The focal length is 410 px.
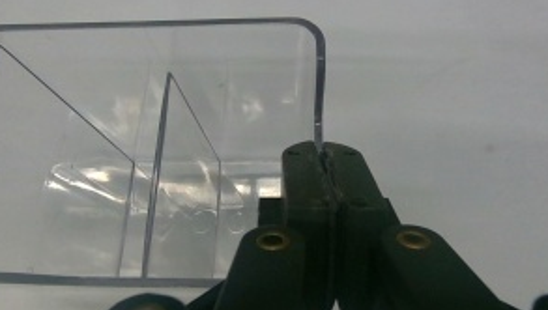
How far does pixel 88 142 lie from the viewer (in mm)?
214

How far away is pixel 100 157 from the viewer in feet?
0.698

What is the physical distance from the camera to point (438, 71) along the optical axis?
205mm

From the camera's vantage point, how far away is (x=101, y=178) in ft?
0.691

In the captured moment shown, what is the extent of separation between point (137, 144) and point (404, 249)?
0.562ft

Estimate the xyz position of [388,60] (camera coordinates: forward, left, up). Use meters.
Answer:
(0.210, -0.059, 0.049)

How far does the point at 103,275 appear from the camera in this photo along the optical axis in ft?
0.650

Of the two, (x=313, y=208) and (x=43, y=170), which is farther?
(x=43, y=170)

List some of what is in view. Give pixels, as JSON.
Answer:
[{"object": "clear box", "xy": [118, 144]}]

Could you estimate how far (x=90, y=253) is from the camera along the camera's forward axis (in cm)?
20.2

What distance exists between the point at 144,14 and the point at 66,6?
51 millimetres

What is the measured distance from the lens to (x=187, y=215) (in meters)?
0.200

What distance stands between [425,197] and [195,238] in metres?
0.111

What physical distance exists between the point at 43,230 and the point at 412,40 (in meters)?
0.213

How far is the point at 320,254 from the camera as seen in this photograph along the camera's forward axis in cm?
8.0

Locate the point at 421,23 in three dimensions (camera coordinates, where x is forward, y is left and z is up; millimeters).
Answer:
(213, -78, 70)

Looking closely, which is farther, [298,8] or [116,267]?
[298,8]

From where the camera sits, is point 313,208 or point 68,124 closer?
point 313,208
